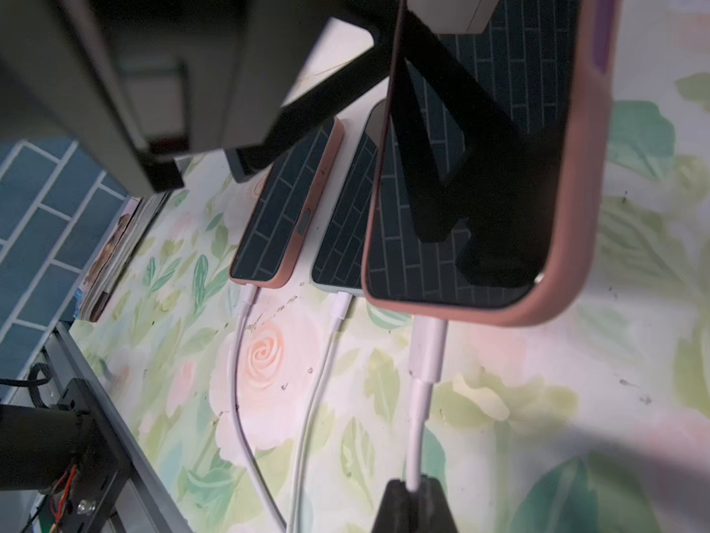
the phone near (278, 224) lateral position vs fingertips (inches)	left 4.1
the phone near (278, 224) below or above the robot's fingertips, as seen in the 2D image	above
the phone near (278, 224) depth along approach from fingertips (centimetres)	20.1
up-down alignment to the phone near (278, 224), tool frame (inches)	up 0.9
